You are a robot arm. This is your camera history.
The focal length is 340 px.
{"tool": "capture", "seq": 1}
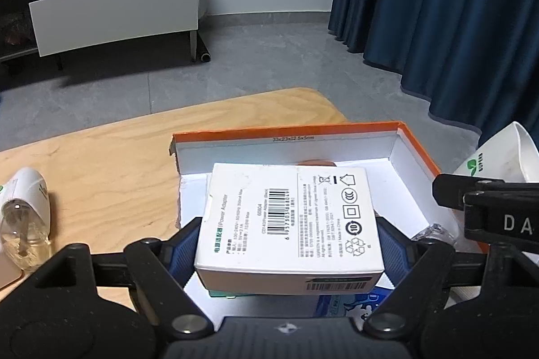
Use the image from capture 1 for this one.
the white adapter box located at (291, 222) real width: 7.2 cm
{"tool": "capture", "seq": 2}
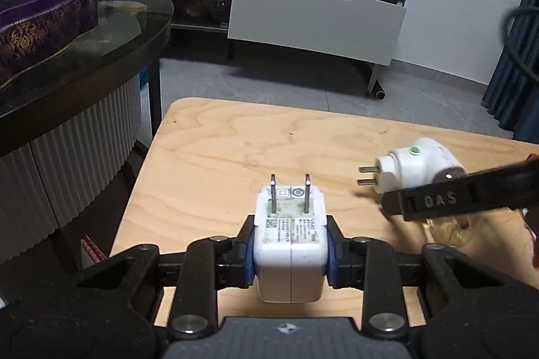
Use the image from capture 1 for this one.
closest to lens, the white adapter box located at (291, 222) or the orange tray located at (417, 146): The white adapter box
